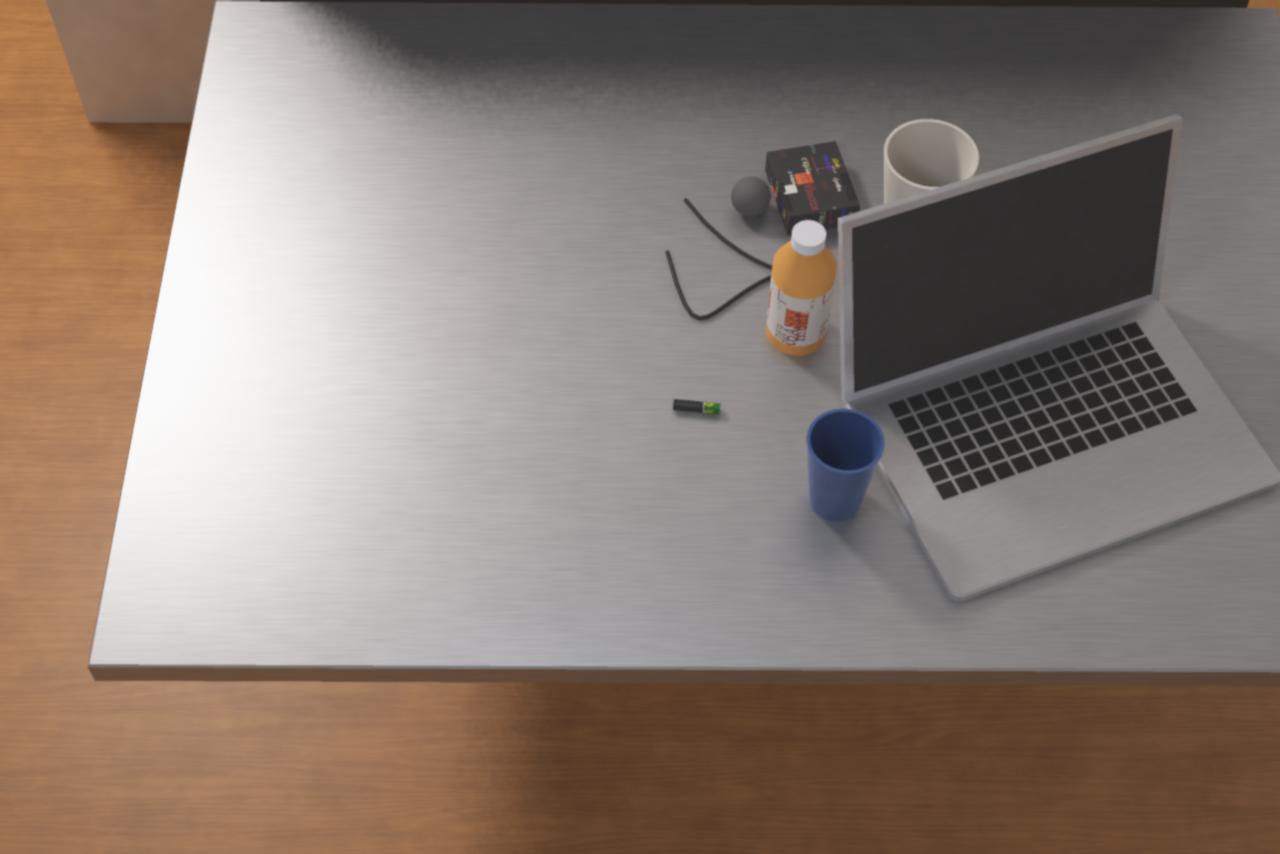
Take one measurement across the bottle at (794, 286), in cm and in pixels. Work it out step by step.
Actual size ≈ 5.5 cm
Endpoints: (771, 284), (832, 291)
Size in the image = √((832 - 771)² + (291 - 284)²) = 61 px
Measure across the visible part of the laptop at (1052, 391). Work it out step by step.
Actual size ≈ 34.5 cm
Endpoints: (985, 173), (1101, 550)
Size in the image = √((1101 - 985)² + (550 - 173)²) = 394 px
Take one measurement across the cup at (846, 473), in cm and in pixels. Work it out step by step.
Actual size ≈ 10.0 cm
Endpoints: (846, 409), (846, 519)
Size in the image = 519 - 409 = 110 px
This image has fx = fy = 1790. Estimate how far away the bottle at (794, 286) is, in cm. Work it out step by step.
Depth = focal length × actual size / size in the image = 1790 × 5.5 / 61 = 161.4 cm
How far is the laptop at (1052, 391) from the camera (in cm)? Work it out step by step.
Depth = focal length × actual size / size in the image = 1790 × 34.5 / 394 = 156.7 cm
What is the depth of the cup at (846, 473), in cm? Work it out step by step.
Depth = focal length × actual size / size in the image = 1790 × 10.0 / 110 = 162.7 cm
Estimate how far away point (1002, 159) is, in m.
1.845
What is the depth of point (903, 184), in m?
1.687
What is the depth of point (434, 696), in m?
2.288
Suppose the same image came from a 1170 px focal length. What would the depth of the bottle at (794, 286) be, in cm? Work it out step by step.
Depth = focal length × actual size / size in the image = 1170 × 5.5 / 61 = 105.5 cm
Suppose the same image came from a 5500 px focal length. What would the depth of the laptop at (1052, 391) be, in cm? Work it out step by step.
Depth = focal length × actual size / size in the image = 5500 × 34.5 / 394 = 481.6 cm
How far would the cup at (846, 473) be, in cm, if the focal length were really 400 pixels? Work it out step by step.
Depth = focal length × actual size / size in the image = 400 × 10.0 / 110 = 36.4 cm
